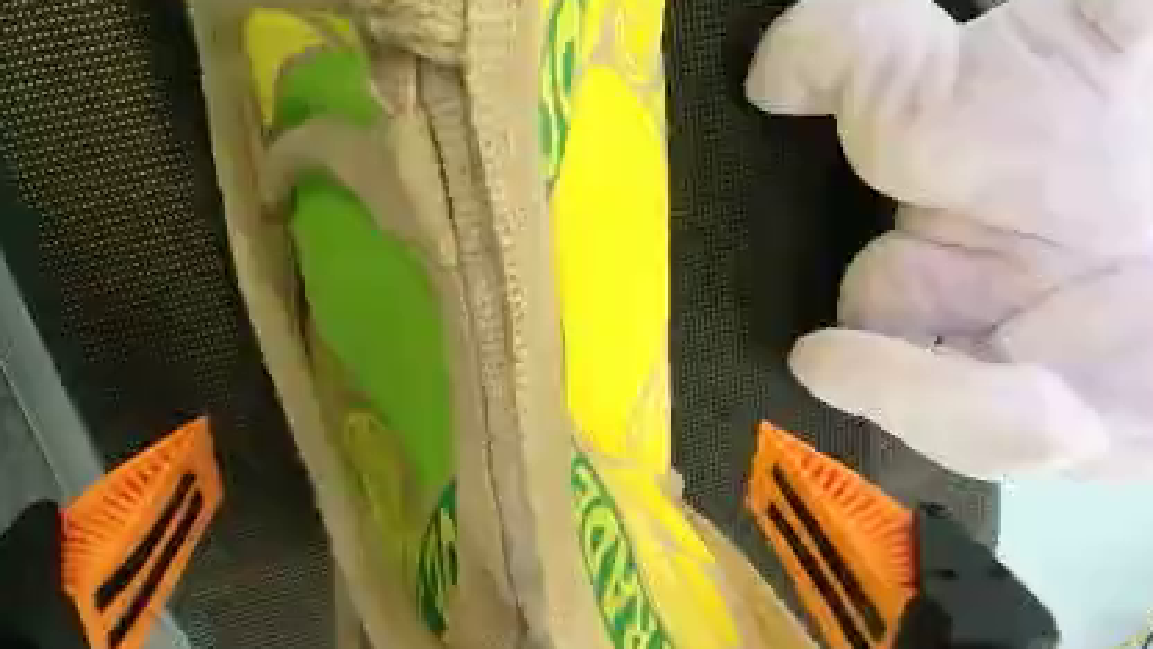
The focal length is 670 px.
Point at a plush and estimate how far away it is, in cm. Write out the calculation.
Position in the image: (1054, 317)
Edge pixels: (955, 21), (1082, 475)
Apparent size = √((1082 - 955)² + (475 - 21)²) = 471 px
Physical size ≈ 22.3 cm
Distance = focal length · physical size / apparent size = 670 · 22.3 / 471 = 31.7 cm
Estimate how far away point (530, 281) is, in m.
0.104
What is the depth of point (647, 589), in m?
0.231
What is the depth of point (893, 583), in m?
0.121
